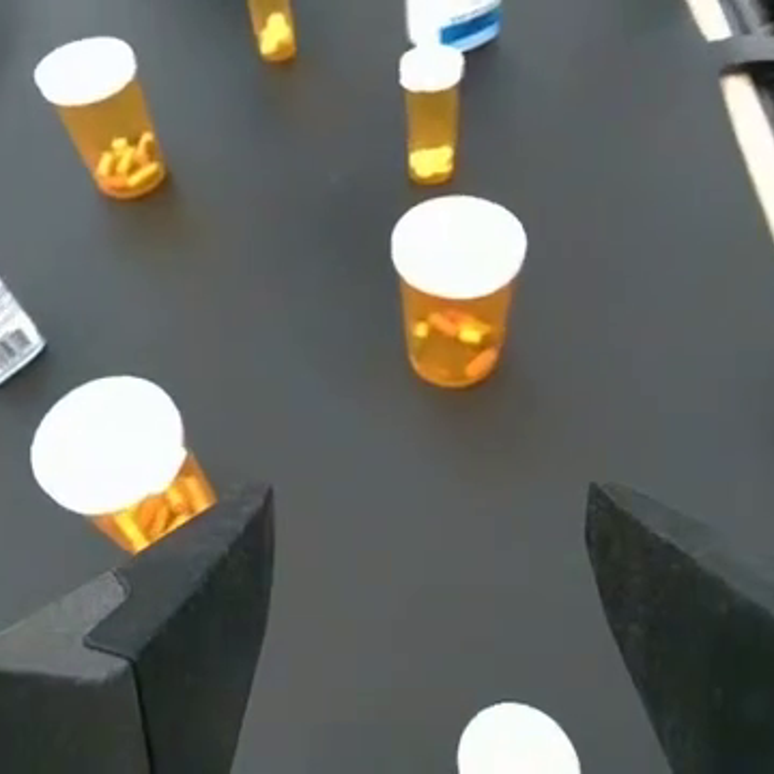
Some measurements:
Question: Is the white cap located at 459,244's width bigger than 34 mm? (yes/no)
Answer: Yes.

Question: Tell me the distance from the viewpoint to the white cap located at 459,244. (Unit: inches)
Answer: 9.8

